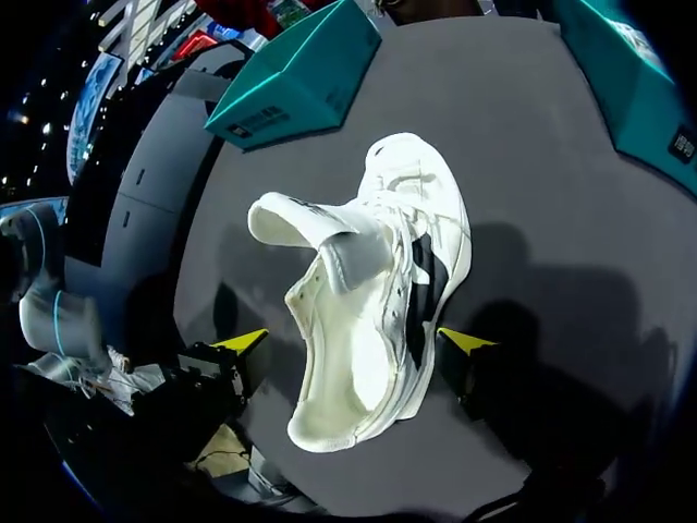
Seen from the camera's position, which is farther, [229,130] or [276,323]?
[229,130]

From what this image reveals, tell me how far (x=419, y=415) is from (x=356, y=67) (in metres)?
0.532

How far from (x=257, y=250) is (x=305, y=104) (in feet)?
0.858

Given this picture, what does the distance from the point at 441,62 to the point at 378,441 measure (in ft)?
1.775

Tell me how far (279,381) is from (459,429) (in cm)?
25.6

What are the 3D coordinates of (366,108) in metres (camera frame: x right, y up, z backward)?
(0.020, 0.231, -0.323)

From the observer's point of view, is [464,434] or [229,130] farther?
[229,130]

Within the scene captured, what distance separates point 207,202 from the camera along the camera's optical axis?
635 millimetres

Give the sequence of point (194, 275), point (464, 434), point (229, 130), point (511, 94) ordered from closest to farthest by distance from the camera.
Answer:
point (464, 434)
point (511, 94)
point (229, 130)
point (194, 275)

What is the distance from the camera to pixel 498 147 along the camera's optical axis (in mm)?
199

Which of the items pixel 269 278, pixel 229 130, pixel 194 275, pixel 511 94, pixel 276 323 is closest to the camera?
pixel 511 94

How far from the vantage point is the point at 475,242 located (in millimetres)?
200

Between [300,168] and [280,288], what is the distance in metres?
0.204

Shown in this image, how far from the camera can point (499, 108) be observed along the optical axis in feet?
0.664

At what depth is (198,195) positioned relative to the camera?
200.0cm

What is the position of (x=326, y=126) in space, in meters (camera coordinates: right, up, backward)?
(-0.048, 0.213, -0.353)

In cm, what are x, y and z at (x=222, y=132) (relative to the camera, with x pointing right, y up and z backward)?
(-32.0, 29.0, -44.2)

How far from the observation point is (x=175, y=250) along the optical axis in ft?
6.235

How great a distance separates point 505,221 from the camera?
18.6 centimetres

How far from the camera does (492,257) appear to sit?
18.7 centimetres

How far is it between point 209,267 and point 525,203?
0.636 m

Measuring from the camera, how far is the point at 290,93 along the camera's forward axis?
0.273 meters

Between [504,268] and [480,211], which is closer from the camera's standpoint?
[504,268]
